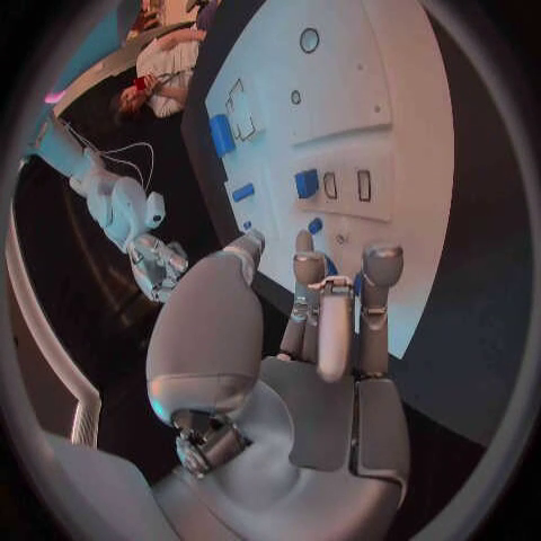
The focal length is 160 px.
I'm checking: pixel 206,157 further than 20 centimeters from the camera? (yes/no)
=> Yes.
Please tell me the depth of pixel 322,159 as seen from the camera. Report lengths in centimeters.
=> ~13.8 centimeters.
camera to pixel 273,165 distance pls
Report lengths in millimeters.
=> ~198 millimeters.
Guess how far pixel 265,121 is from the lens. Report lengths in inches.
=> ~6.6 inches.
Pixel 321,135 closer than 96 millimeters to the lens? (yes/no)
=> No.
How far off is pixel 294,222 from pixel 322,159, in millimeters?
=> ~96 millimeters.
